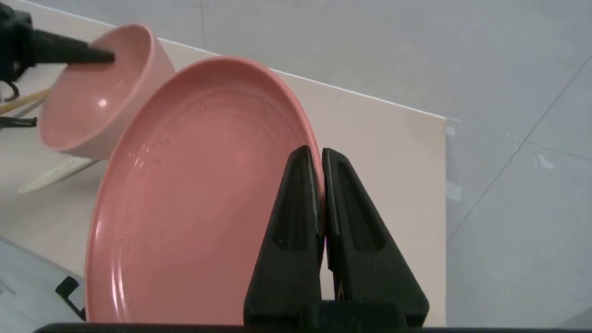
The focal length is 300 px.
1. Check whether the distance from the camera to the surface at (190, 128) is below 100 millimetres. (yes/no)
No
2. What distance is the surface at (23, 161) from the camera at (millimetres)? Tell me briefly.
Roughly 462 millimetres from the viewpoint.
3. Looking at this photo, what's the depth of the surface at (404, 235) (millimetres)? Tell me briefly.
Looks like 443 millimetres.
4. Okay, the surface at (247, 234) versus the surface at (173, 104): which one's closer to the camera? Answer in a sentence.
The surface at (247, 234) is nearer the lens.
